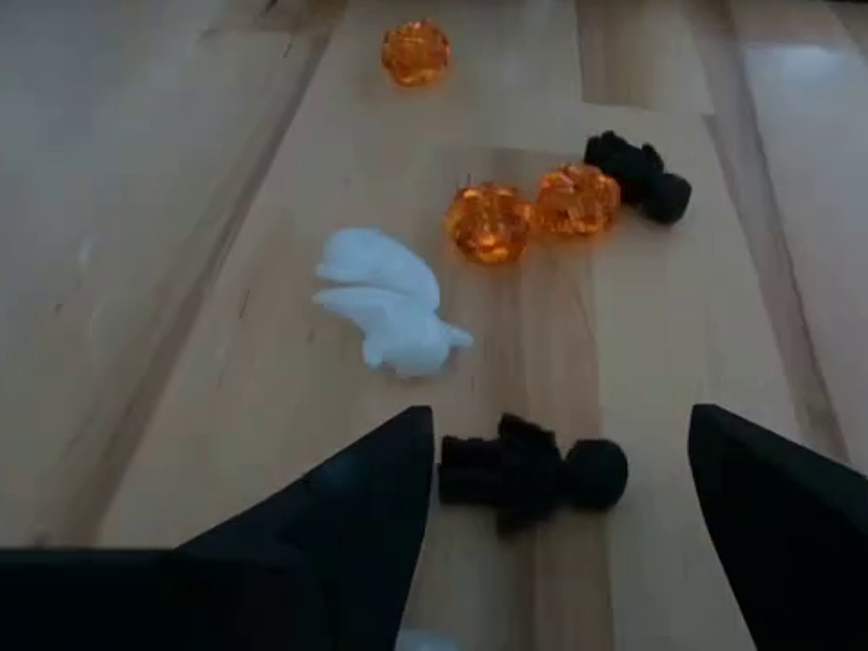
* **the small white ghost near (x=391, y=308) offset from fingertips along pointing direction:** 2.8 centimetres
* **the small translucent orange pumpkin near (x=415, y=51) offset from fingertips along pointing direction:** 11.9 centimetres
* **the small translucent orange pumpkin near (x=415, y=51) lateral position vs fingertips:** left: 4.0 centimetres
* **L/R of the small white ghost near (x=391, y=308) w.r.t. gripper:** left
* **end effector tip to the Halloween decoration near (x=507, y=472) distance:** 1.3 centimetres
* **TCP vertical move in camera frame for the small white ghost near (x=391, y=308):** up
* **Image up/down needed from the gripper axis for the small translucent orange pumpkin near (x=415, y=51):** up
